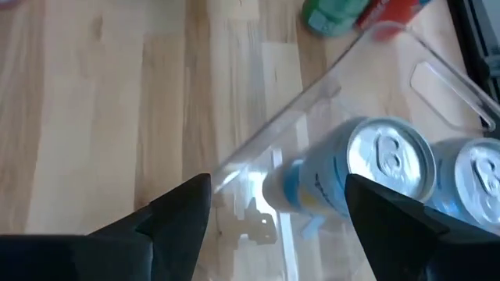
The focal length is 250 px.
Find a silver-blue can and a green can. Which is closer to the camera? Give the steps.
Silver-blue can: pixel (376, 147), depth ≈ 14.4 cm
Green can: pixel (330, 16), depth ≈ 27.2 cm
Depths: 14.4 < 27.2
Closer: silver-blue can
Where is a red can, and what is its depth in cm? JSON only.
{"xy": [396, 11], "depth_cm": 26.7}
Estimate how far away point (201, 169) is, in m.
0.251
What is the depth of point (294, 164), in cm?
25.5
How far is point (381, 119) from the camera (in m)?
0.151
